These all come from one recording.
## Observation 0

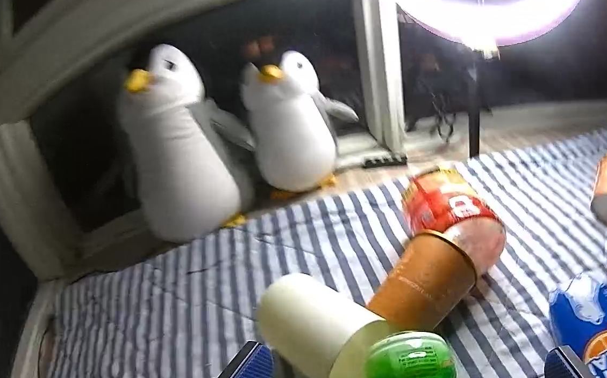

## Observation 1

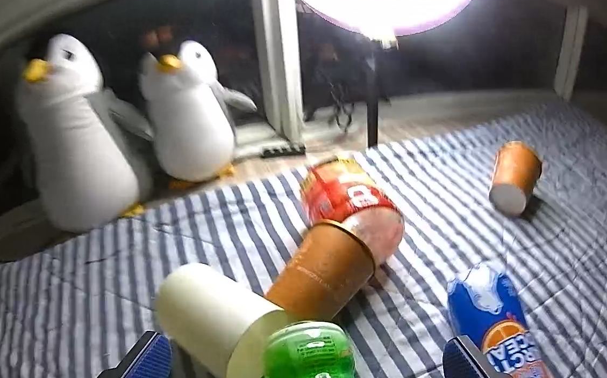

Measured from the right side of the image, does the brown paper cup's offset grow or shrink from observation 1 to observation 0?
shrink
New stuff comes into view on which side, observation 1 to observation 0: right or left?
left
